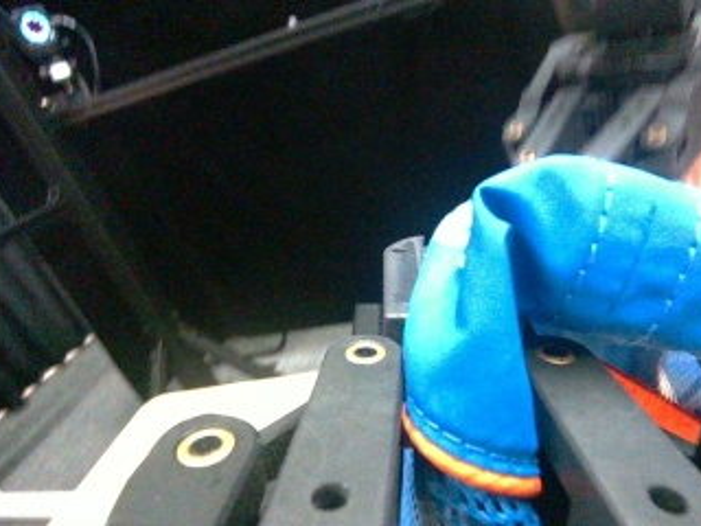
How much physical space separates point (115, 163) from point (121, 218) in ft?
0.528

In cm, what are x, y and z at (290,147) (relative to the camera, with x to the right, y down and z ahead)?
(-16.7, -32.5, 136.0)

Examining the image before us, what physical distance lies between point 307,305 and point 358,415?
1.600 metres

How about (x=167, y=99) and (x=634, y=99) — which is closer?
(x=634, y=99)

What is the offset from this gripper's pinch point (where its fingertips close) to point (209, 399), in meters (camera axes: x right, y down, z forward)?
(-0.193, 0.163, 0.494)

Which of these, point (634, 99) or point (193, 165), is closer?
point (634, 99)

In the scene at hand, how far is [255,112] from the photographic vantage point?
1.330 meters

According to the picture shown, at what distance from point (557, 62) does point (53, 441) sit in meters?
2.154

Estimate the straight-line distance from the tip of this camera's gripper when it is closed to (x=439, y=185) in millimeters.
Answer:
1255

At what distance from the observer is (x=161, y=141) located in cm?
142.0

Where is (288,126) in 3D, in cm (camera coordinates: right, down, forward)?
(-16.9, -37.8, 133.0)

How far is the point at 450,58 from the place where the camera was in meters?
1.148

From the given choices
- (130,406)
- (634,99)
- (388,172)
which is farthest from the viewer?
(130,406)

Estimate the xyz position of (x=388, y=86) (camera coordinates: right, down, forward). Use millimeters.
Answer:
(101, -454, 1218)

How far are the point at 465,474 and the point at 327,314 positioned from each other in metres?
1.599

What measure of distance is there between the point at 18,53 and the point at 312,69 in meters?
0.713

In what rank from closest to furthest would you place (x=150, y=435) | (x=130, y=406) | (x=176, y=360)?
(x=150, y=435) < (x=176, y=360) < (x=130, y=406)

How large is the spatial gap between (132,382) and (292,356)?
0.512m

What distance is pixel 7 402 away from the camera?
2131 mm

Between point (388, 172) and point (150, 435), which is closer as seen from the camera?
point (150, 435)

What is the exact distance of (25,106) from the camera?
1.218 meters

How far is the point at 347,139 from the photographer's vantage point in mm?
1312

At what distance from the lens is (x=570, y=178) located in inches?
2.55

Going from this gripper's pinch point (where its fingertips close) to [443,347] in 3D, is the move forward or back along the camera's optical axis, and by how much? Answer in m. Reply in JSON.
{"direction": "back", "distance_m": 0.040}

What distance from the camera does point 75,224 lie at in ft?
4.536

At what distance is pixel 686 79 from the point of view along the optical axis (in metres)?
0.153

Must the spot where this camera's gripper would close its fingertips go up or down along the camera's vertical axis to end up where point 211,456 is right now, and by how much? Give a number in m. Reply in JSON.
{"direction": "down", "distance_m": 0.016}
